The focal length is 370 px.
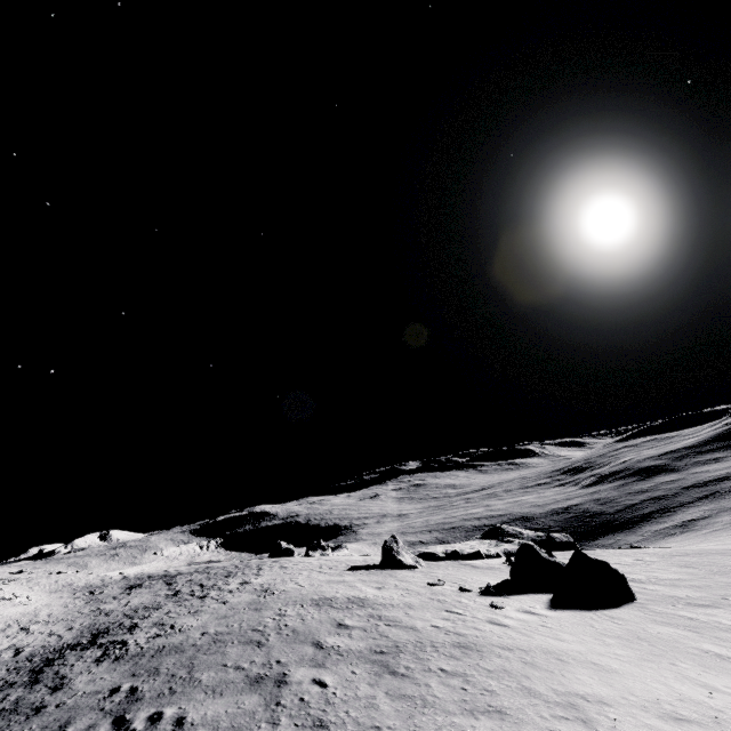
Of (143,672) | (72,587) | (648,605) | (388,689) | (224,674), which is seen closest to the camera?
(388,689)

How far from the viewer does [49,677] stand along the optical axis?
15.5 metres

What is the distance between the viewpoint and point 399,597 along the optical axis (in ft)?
63.0

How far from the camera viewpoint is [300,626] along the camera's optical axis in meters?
15.6

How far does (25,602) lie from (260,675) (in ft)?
116

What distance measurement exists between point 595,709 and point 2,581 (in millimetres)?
60063

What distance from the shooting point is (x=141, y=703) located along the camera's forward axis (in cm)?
1126

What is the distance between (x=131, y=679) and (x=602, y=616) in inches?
770

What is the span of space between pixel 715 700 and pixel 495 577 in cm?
1854

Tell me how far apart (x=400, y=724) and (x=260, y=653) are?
722cm

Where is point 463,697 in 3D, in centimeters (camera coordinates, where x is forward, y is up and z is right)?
(916, -831, 245)

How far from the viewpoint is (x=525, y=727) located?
7.80m

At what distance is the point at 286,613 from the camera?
58.2ft

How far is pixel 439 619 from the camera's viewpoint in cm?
1521

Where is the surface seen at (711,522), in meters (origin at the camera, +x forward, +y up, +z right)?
(79.00, -33.95, 74.68)

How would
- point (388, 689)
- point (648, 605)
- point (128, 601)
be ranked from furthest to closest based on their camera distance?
1. point (128, 601)
2. point (648, 605)
3. point (388, 689)

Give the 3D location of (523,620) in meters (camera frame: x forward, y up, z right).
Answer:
(15.38, -10.74, 6.65)

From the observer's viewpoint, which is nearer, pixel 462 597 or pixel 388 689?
pixel 388 689

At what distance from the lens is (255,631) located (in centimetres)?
1591

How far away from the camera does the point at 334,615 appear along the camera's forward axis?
16703 mm

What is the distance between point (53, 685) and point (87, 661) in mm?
2198

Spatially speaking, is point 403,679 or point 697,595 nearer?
point 403,679

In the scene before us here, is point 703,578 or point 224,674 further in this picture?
point 703,578
